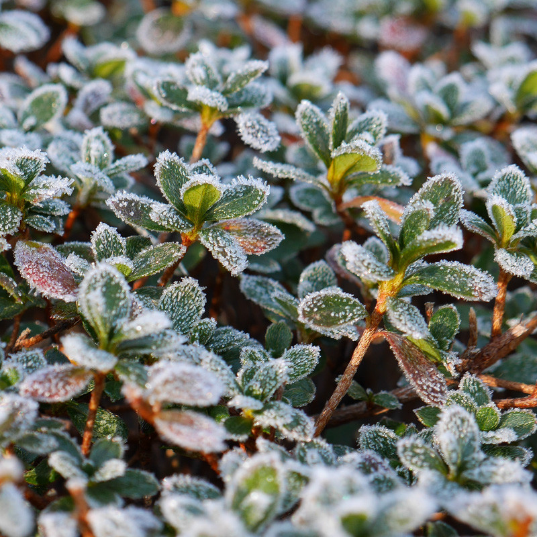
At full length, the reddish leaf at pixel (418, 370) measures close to 1.0 inches.
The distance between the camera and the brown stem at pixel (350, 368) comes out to 9.5 inches.
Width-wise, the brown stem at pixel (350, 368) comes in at 0.1 inches.
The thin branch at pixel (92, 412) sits 8.8 inches from the camera.
